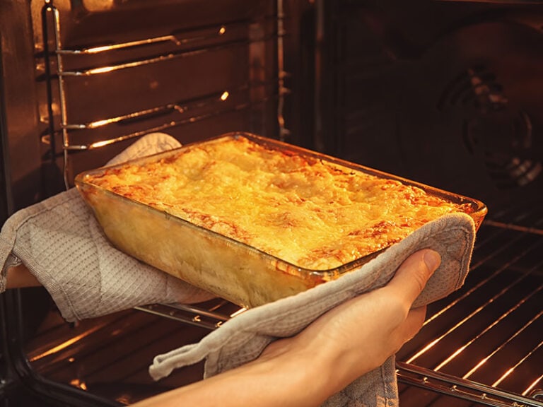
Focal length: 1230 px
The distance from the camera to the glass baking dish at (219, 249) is 90.9 centimeters.
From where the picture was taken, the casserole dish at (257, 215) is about 95.7 centimeters away.
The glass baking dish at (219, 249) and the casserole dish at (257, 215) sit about 6.0 centimeters from each other.
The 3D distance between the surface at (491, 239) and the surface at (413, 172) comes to 10.1 centimeters.
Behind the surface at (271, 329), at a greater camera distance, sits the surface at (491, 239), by 36.9 centimeters.
